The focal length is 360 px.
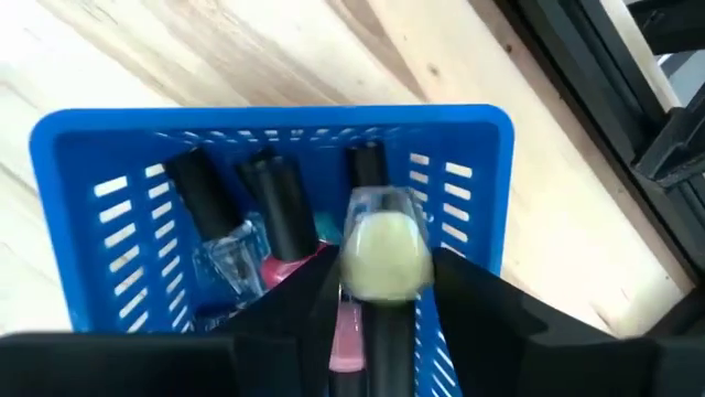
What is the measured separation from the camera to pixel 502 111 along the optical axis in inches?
3.59

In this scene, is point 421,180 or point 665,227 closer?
point 421,180

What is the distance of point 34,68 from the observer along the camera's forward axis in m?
0.12

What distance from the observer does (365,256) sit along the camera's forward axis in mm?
93

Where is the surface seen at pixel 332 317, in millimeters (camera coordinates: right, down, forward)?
(-5, 29, 89)

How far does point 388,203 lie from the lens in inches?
3.93

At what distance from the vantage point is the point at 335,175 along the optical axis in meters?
0.15

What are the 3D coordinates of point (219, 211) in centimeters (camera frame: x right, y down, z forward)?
(-4.7, 0.4, 12.6)

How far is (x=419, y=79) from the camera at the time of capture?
14.9cm

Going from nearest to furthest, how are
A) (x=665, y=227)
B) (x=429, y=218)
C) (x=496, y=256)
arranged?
(x=496, y=256), (x=429, y=218), (x=665, y=227)

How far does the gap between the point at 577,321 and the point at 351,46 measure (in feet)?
0.40

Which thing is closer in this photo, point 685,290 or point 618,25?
point 618,25

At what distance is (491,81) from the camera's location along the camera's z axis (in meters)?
0.15

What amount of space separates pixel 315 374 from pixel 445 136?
7.7 centimetres

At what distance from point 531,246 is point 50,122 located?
19.0 cm

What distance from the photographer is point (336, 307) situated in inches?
3.72

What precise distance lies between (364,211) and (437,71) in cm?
8.3
